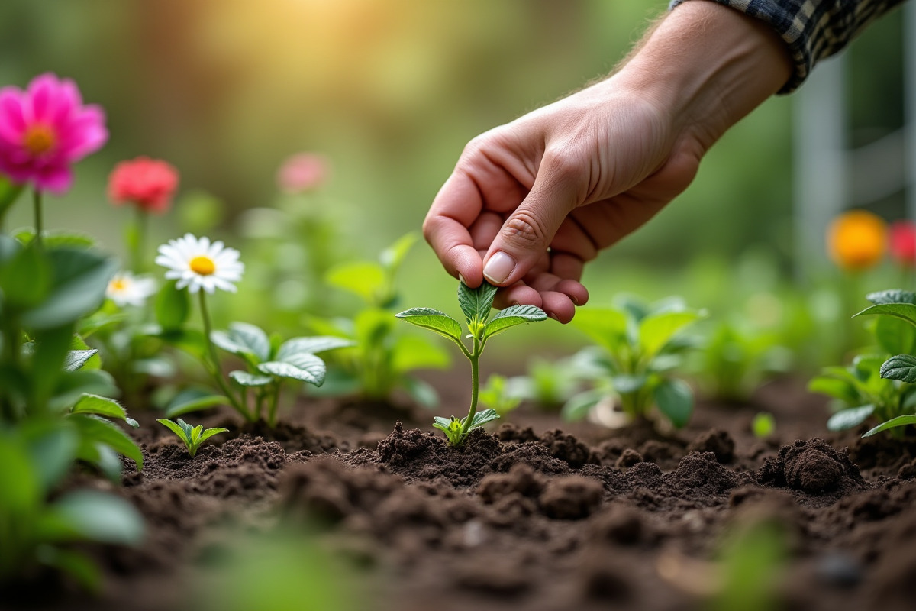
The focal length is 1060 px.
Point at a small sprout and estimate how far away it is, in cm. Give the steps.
Position in the image: (479, 340)
Edge pixels: (455, 444), (485, 281)
Size in pixels = sqrt((485 - 455)**2 + (444 - 281)**2) = 166 px
Physical size ~ 9.2 cm
Distance = focal length * physical size / size in pixels = 1060 * 9.2 / 166 = 58.7 cm
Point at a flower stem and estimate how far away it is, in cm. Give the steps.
Position in the image: (217, 361)
Edge pixels: (200, 290), (246, 419)
Size in pixels = sqrt((246 - 200)**2 + (419 - 290)**2) = 137 px
Physical size ~ 8.5 cm
Distance = focal length * physical size / size in pixels = 1060 * 8.5 / 137 = 65.8 cm
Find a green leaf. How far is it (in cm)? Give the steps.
Position in the image: (72, 287)
Edge pixels: (37, 328), (101, 255)
Size in pixels = sqrt((101 - 37)**2 + (328 - 255)**2) = 97 px
Physical size ~ 4.4 cm
Distance = focal length * physical size / size in pixels = 1060 * 4.4 / 97 = 48.1 cm
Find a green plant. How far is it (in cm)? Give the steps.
Position in the image: (378, 334)
Edge pixels: (363, 261), (389, 400)
Size in pixels = sqrt((389 - 363)**2 + (400 - 261)**2) = 141 px
Physical size ~ 10.4 cm
Distance = focal length * physical size / size in pixels = 1060 * 10.4 / 141 = 78.2 cm
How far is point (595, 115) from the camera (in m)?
0.657
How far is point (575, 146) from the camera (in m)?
0.641
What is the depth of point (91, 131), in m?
0.501
